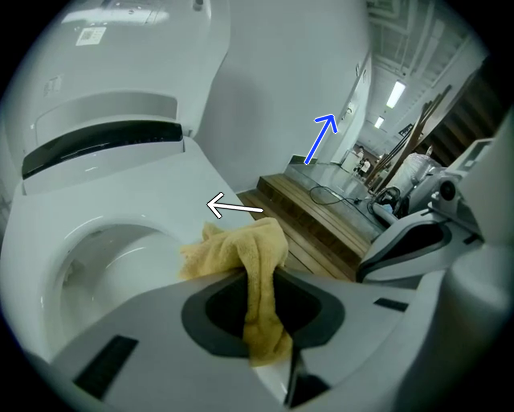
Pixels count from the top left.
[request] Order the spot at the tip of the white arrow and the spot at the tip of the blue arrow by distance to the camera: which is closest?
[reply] The closer one is the spot at the tip of the white arrow.
